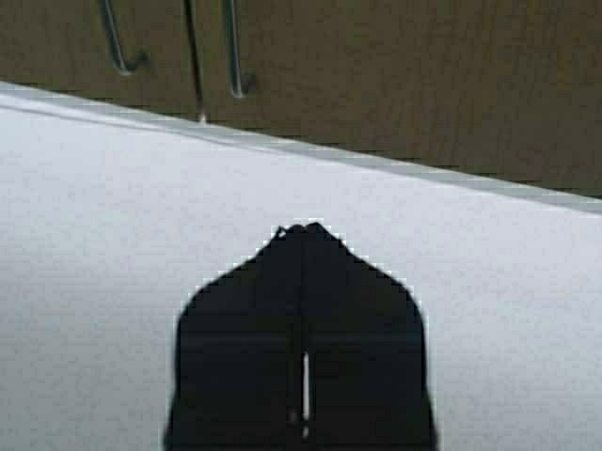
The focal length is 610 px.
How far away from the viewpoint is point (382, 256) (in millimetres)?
712
